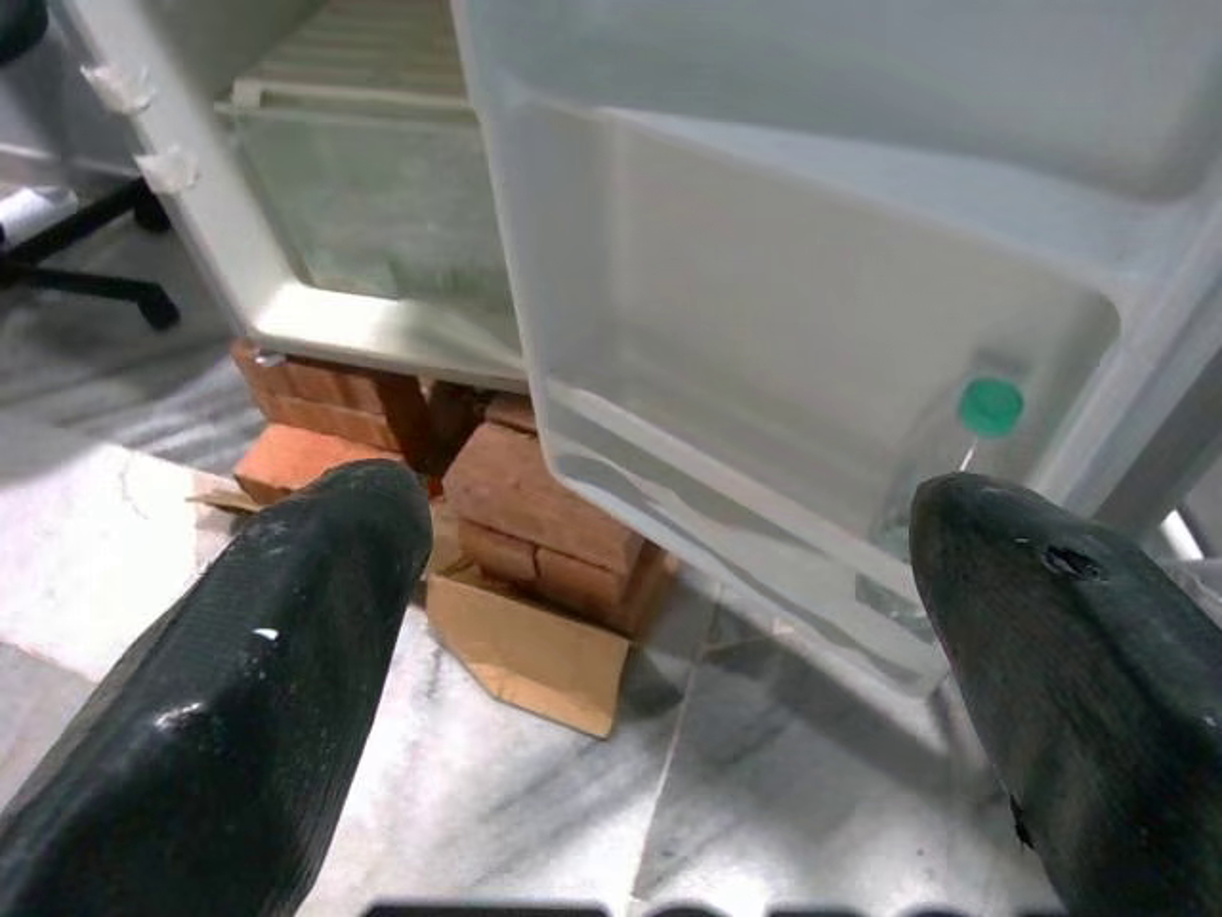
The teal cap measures 3 cm across.
